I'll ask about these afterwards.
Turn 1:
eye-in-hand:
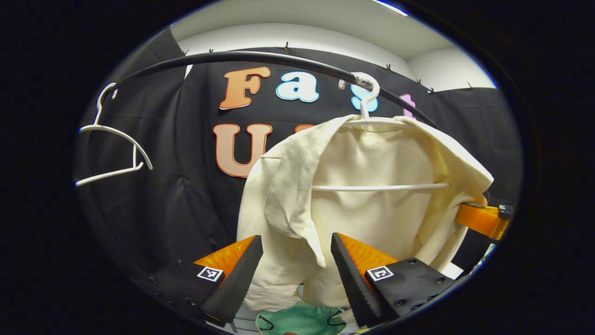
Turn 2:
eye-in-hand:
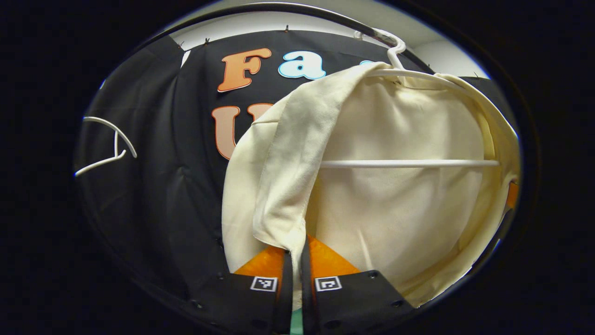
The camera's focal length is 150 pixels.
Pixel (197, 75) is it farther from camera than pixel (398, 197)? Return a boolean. true
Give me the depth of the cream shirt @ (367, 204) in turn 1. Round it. 0.18 m
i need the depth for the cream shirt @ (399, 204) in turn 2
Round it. 0.12 m
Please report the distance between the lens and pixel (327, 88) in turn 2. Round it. 0.10 m
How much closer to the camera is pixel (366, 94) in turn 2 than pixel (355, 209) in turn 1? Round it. 0.07 m
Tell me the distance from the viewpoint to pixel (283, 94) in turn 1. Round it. 0.70 m
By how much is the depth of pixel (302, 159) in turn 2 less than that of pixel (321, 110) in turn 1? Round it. 0.62 m
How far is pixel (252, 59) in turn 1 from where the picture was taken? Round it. 0.12 m
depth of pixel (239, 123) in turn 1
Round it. 0.70 m
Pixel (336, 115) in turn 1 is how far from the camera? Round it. 0.73 m
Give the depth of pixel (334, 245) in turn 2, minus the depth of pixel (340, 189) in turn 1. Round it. -0.05 m
